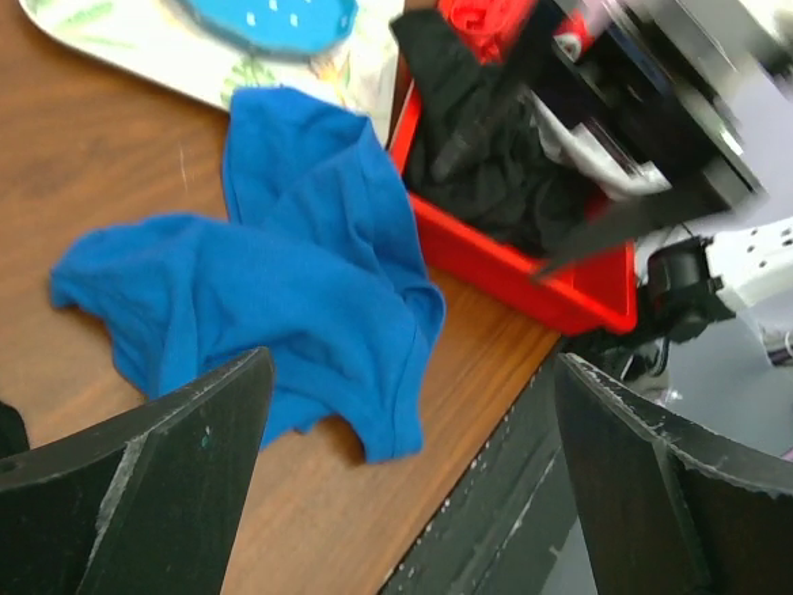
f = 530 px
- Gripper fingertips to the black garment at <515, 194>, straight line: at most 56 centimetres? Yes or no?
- yes
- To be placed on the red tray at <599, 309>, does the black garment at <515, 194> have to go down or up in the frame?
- down
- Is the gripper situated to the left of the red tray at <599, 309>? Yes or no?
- yes
